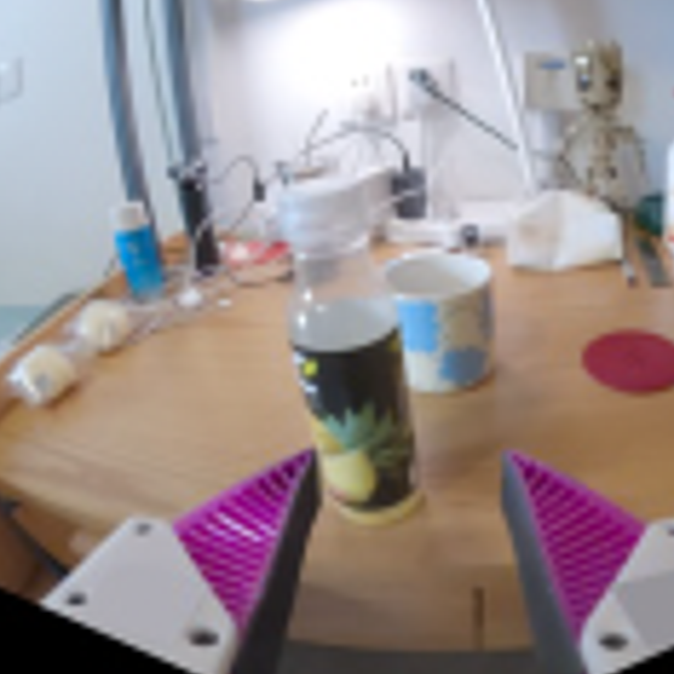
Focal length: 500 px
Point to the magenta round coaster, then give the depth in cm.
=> (636,360), 33.9 centimeters
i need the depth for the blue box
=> not in frame
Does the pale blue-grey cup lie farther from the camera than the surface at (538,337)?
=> no
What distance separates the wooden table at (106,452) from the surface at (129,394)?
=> about 8.3 centimeters
